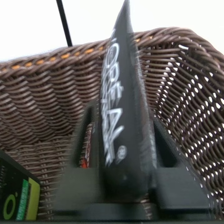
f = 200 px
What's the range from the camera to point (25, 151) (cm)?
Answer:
22.3 cm
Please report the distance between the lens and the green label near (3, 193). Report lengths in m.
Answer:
0.116 m
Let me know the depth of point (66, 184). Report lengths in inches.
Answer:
2.9 in
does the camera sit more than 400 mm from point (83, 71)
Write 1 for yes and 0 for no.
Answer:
0
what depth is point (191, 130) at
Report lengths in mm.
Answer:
196 mm
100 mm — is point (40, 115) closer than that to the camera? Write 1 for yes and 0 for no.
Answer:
0
